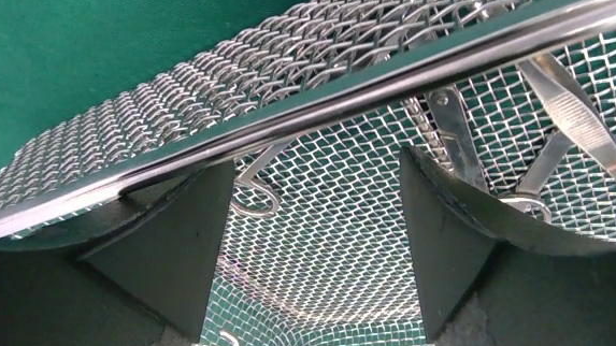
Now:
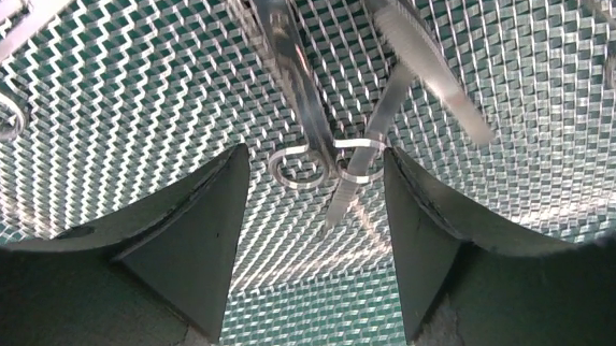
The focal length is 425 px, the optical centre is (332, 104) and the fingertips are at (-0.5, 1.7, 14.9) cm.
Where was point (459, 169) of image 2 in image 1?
[615, 226]
